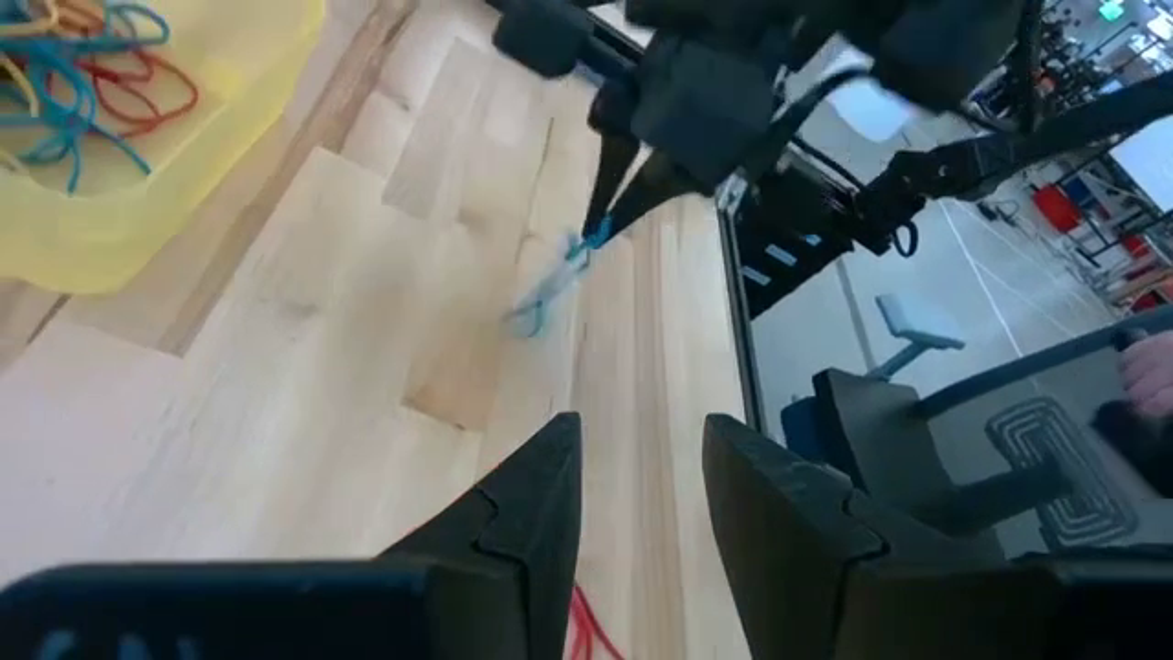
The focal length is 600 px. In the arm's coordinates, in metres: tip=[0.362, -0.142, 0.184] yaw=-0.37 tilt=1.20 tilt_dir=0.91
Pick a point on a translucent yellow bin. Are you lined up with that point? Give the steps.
Translucent yellow bin: at (83, 239)
Spot straight below the gripper: (341, 655)
Gap right in the image ≈ -0.130 m
Gap up in the image ≈ 0.098 m
Image right, in the arm's axes = (cos(yaw), sin(yaw)) = (cos(-0.37), sin(-0.37)) = (0.932, -0.362)
Image up, in the arm's axes = (-sin(yaw), cos(yaw)) = (0.362, 0.932)
Move = gap right × image right + gap up × image up = -0.130 × (0.932, -0.362) + 0.098 × (0.362, 0.932) = (-0.086, 0.138) m
Target = tip + move = (0.362, -0.142) + (-0.086, 0.138) = (0.276, -0.004) m
Length of the move = √((-0.086)² + 0.138²) = 0.163 m
Lined up (within 0.02 m)? 0.163 ≥ 0.02, so no
